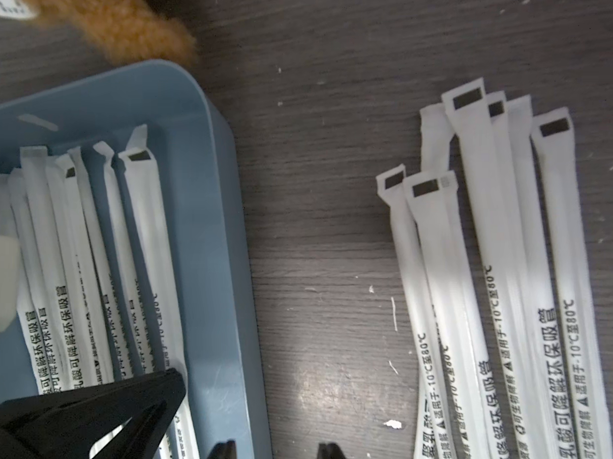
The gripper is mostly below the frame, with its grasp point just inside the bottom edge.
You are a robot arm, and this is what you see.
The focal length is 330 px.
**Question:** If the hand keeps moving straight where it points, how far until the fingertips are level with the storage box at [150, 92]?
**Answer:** 10.8 cm

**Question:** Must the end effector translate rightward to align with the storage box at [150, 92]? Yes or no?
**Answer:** no

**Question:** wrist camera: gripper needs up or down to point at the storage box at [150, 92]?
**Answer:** up

